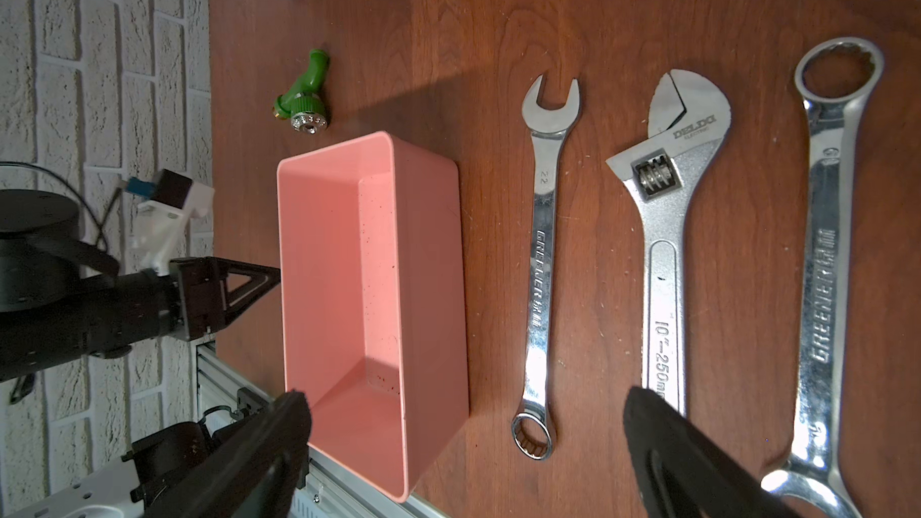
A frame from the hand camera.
### how much to move the arm left or right and up or down so it lines up with the adjustable wrench at (658, 169)
(Unit: centimetres) Just the number. Use signs: + is right and up.
10.4, 2.5

### Would the gripper have to move left or right to meet the pink box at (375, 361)?
left

### How far forward must the end effector still travel before its fingertips draw even with the adjustable wrench at (658, 169)? (Unit: centimetres) Just the number.
12.4

### What's the approach distance from the fingertips to the pink box? (Unit: centimetres) Just the number.
19.5

